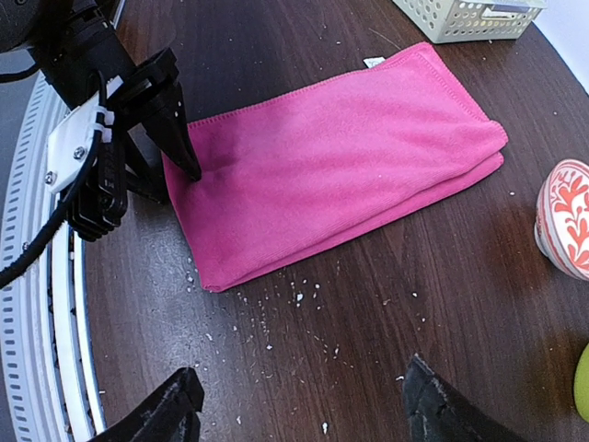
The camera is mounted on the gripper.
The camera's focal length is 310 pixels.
### Which is closer to where the photo was taken from, the point at <339, 317> or the point at <197, 27>?
point at <339, 317>

### distance from camera to the point at <86, 75>? (in millimetres) No need to be exact.
148

### Where along the depth axis is the pink towel near <267, 221>, counting from the camera? (in millimetres) No need to be exact.
235

### Which is nearer to us in this shot, the point at <365, 314> or the point at <236, 12>?
point at <365, 314>

